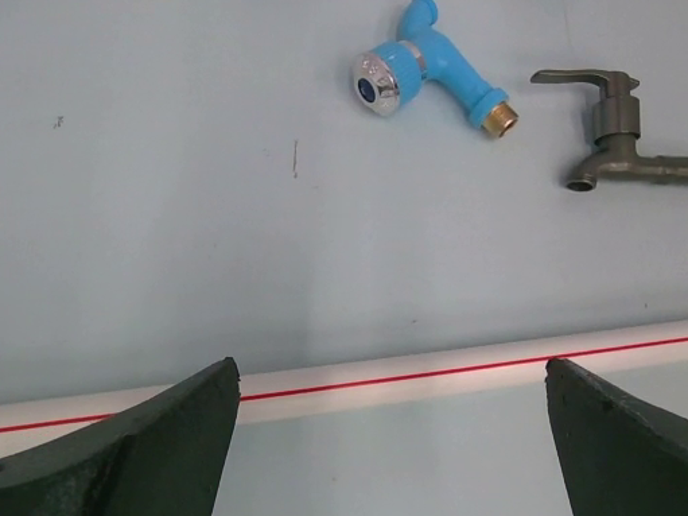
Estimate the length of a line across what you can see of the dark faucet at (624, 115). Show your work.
Actual span ≈ 7.0 cm
Endpoints: (623, 73), (628, 180)
Span in pixels = sqrt((628 - 623)^2 + (180 - 73)^2) = 107 px
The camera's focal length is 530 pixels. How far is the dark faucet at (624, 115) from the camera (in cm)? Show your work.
Distance from the camera = focal length * actual span / span in pixels = 530 * 7.0 / 107 = 34.7 cm
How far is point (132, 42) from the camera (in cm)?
32.5
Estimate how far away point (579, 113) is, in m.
0.360
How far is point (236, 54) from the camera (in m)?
0.334
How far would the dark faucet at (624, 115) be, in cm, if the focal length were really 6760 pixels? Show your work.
Distance from the camera = focal length * actual span / span in pixels = 6760 * 7.0 / 107 = 442.2 cm
